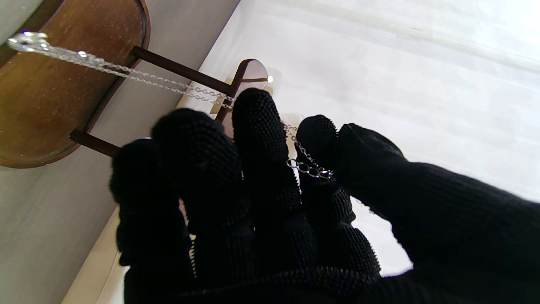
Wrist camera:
Prompt: At what distance from the camera does the point at (x=69, y=182) appear, in metres? Leave out the unit.
Response: 0.310

Prompt: How much further from the camera does the point at (x=329, y=55) appear to be than the point at (x=76, y=15), in metres? Leave out the unit.
Response: 0.322

Prompt: Can you see whether the point at (x=161, y=38) or the point at (x=382, y=15) is farther from the camera?
Response: point at (x=382, y=15)

Prompt: Range to the point at (x=384, y=55), in metres? Leave out the unit.
Response: 0.546

Prompt: Checking: how far is the point at (x=346, y=76) from my camera right now, in metres? Leave out the unit.
Response: 0.529

Prompt: Let me check the distance from the point at (x=384, y=55) to the point at (x=161, y=38). Measure in metres. Leave out the unit.
Response: 0.479

Prompt: Estimate the real-world distance between the point at (x=329, y=55) and the point at (x=382, y=15). Measure in metres. Leave out the unit.
Response: 0.188

